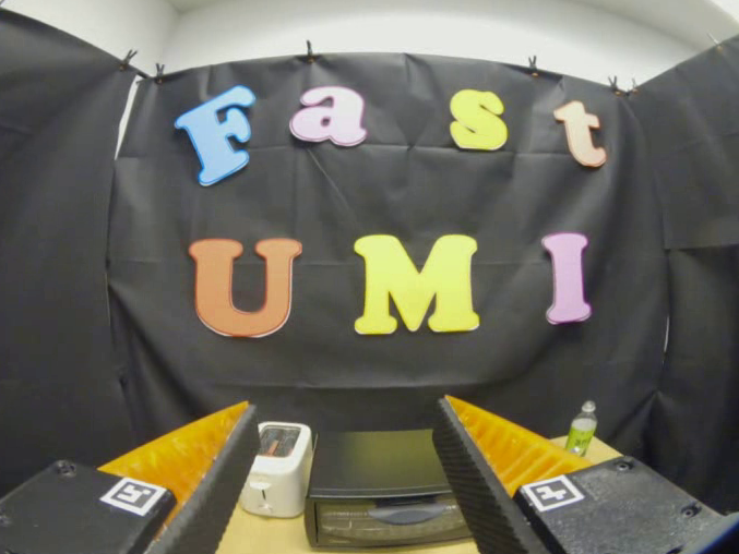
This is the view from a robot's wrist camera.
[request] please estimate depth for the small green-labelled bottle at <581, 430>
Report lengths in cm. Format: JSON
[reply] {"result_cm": 67.1}
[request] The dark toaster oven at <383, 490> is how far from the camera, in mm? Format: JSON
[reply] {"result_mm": 470}
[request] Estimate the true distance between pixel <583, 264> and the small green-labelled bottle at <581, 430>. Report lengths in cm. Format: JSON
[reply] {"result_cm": 64.1}
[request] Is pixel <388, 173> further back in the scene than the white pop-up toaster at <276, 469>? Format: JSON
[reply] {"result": true}
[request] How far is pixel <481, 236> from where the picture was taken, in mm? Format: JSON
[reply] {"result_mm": 1047}
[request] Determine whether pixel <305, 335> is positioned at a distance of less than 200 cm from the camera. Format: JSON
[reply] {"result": true}
